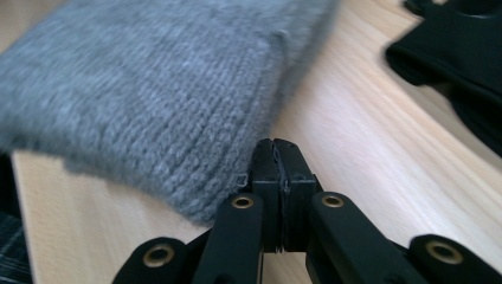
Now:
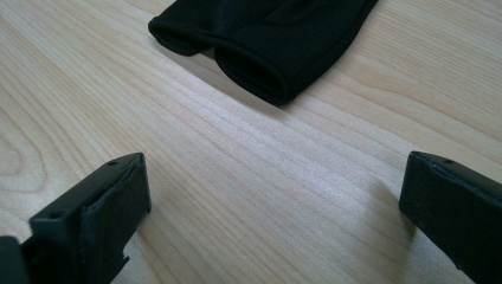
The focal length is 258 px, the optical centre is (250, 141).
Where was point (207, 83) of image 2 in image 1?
[436, 120]
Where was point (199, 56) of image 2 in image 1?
[428, 89]
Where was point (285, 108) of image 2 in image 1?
out of view
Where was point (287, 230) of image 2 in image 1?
out of view
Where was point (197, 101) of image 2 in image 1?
[424, 136]
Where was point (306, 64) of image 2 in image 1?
out of view
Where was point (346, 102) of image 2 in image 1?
out of view
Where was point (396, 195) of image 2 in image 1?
out of view
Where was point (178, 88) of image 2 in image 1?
[405, 117]
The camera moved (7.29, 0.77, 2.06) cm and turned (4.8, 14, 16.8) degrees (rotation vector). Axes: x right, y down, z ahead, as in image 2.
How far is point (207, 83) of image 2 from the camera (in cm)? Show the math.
Same point in image 1: (436, 120)
Lens distortion: small
Without the rotation = (436, 120) rotated by (-4.8, -14, -16.8) degrees = (344, 105)
Disparity in x = 344 − 207 = 137 px
Pixels from centre = 344 − 250 = 94 px
Depth = (focal length × move right − pixels from centre × move ahead) ÷ disparity = (258 × 7.29 − 94 × 2.06) ÷ 137 = (1880.82 − 193.64) ÷ 137 = 1687.18 ÷ 137 = 12.3 cm
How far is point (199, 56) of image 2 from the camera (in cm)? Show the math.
Same point in image 1: (428, 89)
Lens distortion: small
Without the rotation = (428, 89) rotated by (-4.8, -14, -16.8) degrees = (330, 81)
Disparity in x = 330 − 199 = 131 px
Pixels from centre = 330 − 250 = 80 px
Depth = (focal length × move right − pixels from centre × move ahead) ÷ disparity = (258 × 7.29 − 80 × 2.06) ÷ 131 = (1880.82 − 164.8) ÷ 131 = 1716.02 ÷ 131 = 13.1 cm
